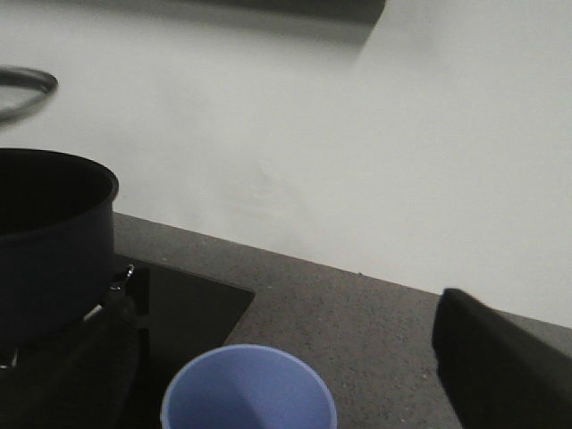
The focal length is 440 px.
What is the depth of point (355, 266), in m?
0.55
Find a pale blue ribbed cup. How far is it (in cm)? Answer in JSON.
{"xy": [243, 386], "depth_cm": 25.9}
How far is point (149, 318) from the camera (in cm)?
42.6
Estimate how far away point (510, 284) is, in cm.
49.7
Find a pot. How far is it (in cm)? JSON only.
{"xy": [56, 240], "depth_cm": 27.6}
